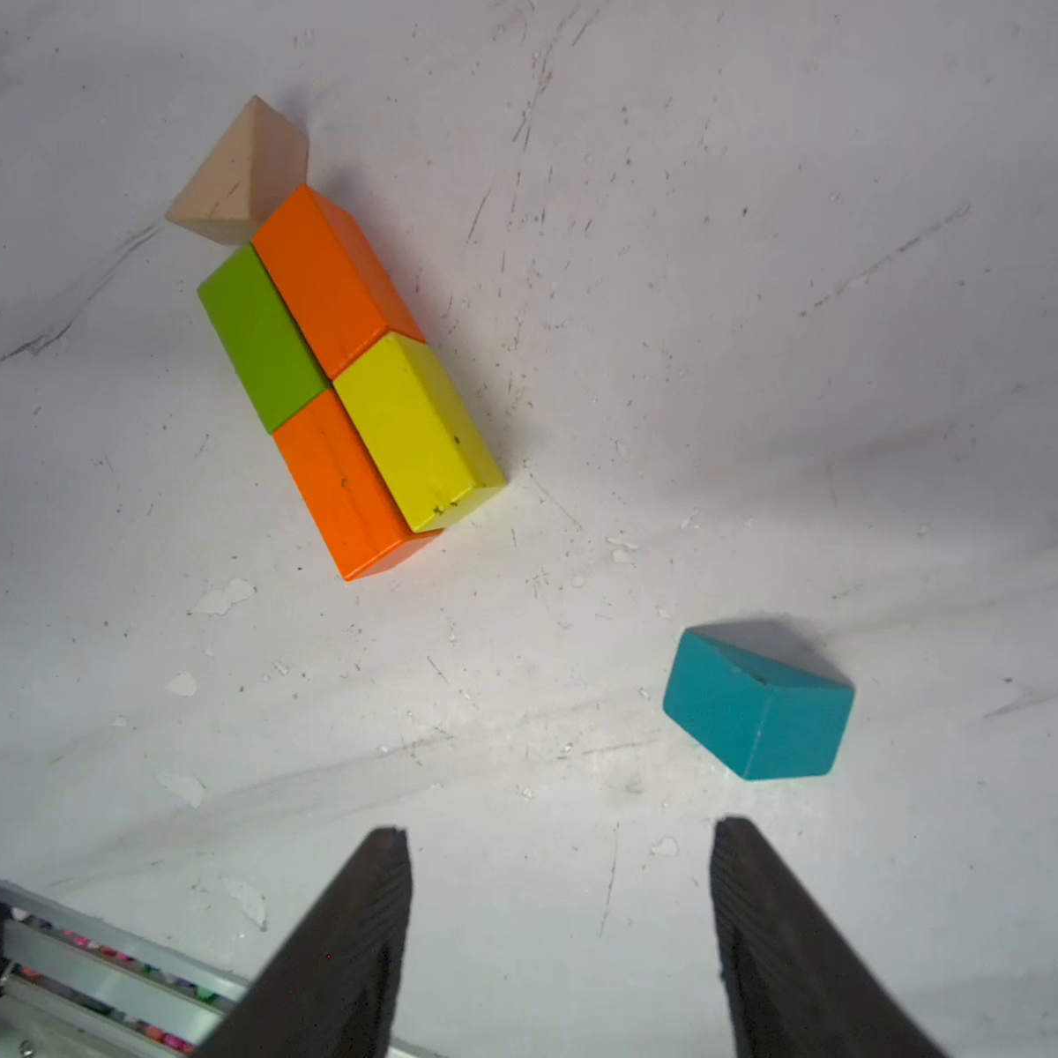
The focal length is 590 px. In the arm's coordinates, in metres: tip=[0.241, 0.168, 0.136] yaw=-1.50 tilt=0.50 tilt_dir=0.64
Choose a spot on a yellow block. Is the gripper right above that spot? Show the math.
Yellow block: pixel (440, 472)
Going straight down, the gripper lands at: (657, 651)
Gap right in the picture ≈ -0.070 m
Gap up in the picture ≈ 0.059 m
Picture right, in the arm's axes = (cos(yaw), sin(yaw)) = (cos(-1.50), sin(-1.50)) = (0.071, -0.997)
Picture up, in the arm's axes = (-sin(yaw), cos(yaw)) = (0.997, 0.071)
Move = gap right * picture right + gap up * picture up = -0.070 * (0.071, -0.997) + 0.059 * (0.997, 0.071) = (0.054, 0.074) m
New position = tip + move = (0.241, 0.168) + (0.054, 0.074) = (0.295, 0.242) m
Length of the move = sqrt(0.054^2 + 0.074^2) = 0.092 m
Lined up (within 0.02 m)? 0.092 >= 0.02, so no
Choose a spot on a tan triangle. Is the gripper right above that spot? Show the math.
Tan triangle: pixel (252, 170)
Going straight down, the gripper lands at: (657, 651)
Gap right in the picture ≈ -0.146 m
Gap up in the picture ≈ 0.162 m
Picture right, in the arm's axes = (cos(yaw), sin(yaw)) = (cos(-1.50), sin(-1.50)) = (0.071, -0.997)
Picture up, in the arm's axes = (-sin(yaw), cos(yaw)) = (0.997, 0.071)
Move = gap right * picture right + gap up * picture up = -0.146 * (0.071, -0.997) + 0.162 * (0.997, 0.071) = (0.151, 0.157) m
New position = tip + move = (0.241, 0.168) + (0.151, 0.157) = (0.392, 0.325) m
Length of the move = sqrt(0.151^2 + 0.157^2) = 0.218 m
Lined up (within 0.02 m)? 0.218 >= 0.02, so no
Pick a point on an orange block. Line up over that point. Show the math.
Orange block: pixel (340, 295)
Going straight down, the gripper lands at: (657, 651)
Gap right in the picture ≈ -0.108 m
Gap up in the picture ≈ 0.117 m
Picture right, in the arm's axes = (cos(yaw), sin(yaw)) = (cos(-1.50), sin(-1.50)) = (0.071, -0.997)
Picture up, in the arm's axes = (-sin(yaw), cos(yaw)) = (0.997, 0.071)
Move = gap right * picture right + gap up * picture up = -0.108 * (0.071, -0.997) + 0.117 * (0.997, 0.071) = (0.109, 0.116) m
New position = tip + move = (0.241, 0.168) + (0.109, 0.116) = (0.350, 0.284) m
Length of the move = sqrt(0.109^2 + 0.116^2) = 0.159 m
Already lined up (within 0.02 m)? 0.159 >= 0.02, so no
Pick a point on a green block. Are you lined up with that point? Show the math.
Green block: pixel (281, 376)
Going straight down, the gripper lands at: (657, 651)
Gap right in the picture ≈ -0.134 m
Gap up in the picture ≈ 0.092 m
Picture right, in the arm's axes = (cos(yaw), sin(yaw)) = (cos(-1.50), sin(-1.50)) = (0.071, -0.997)
Picture up, in the arm's axes = (-sin(yaw), cos(yaw)) = (0.997, 0.071)
Move = gap right * picture right + gap up * picture up = -0.134 * (0.071, -0.997) + 0.092 * (0.997, 0.071) = (0.082, 0.140) m
New position = tip + move = (0.241, 0.168) + (0.082, 0.140) = (0.323, 0.308) m
Length of the move = sqrt(0.082^2 + 0.140^2) = 0.162 m
Lined up (within 0.02 m)? 0.162 >= 0.02, so no
